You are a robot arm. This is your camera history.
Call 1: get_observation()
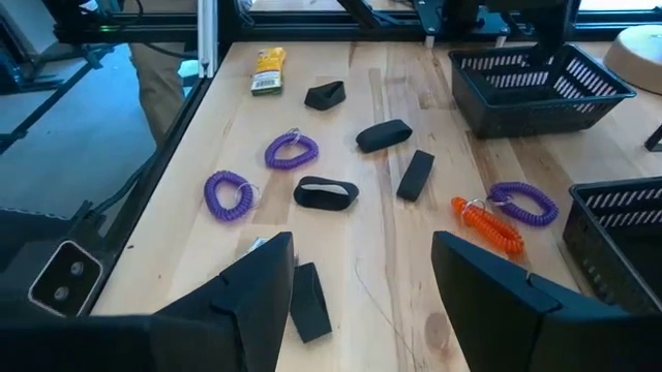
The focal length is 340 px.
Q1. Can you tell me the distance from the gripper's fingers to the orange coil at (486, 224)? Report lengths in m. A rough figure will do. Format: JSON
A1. {"estimate_m": 0.20}

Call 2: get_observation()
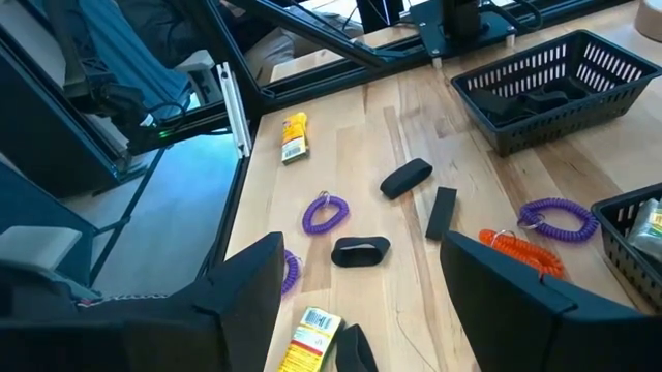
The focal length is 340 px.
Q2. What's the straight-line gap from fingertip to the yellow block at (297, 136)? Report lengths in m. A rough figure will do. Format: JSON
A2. {"estimate_m": 0.39}

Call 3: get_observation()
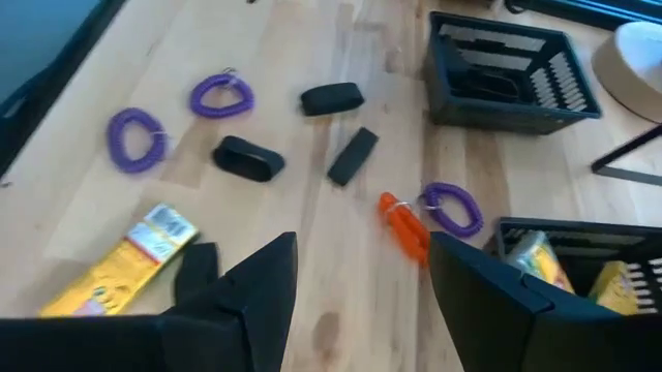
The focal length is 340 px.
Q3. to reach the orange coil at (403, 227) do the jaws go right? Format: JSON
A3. {"estimate": true}

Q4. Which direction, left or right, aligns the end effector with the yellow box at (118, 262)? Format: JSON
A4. {"estimate": "left"}

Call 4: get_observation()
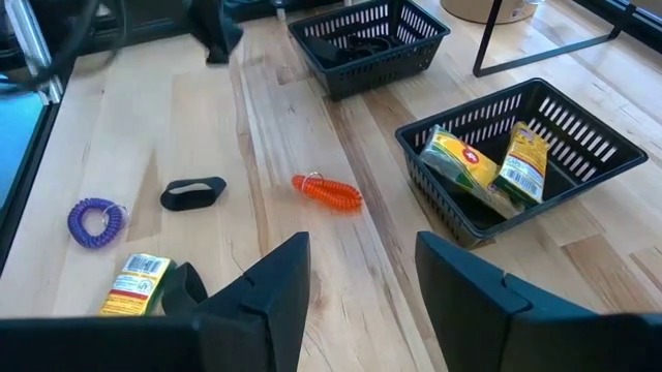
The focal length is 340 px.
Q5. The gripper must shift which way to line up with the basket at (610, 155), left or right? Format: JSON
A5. {"estimate": "right"}

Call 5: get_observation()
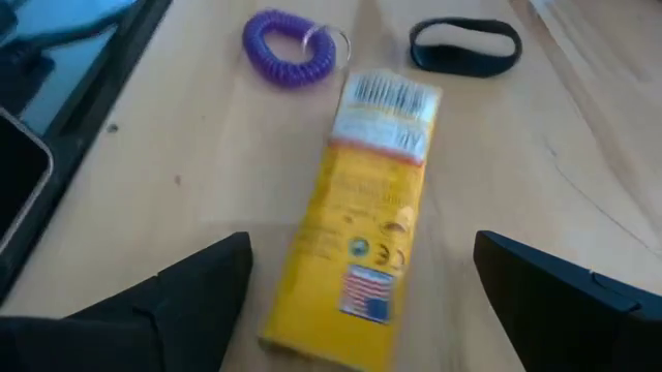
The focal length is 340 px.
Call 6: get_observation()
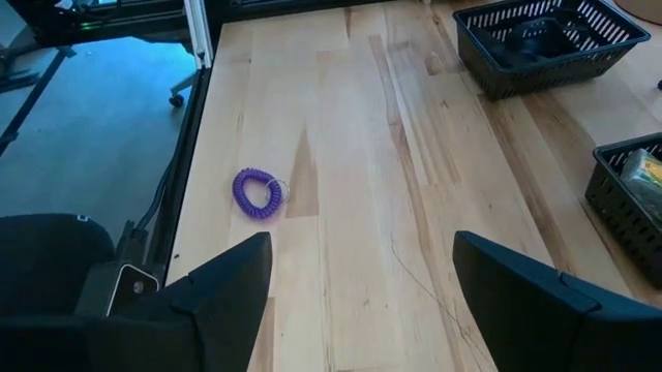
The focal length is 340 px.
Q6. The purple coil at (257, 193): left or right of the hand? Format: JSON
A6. {"estimate": "left"}

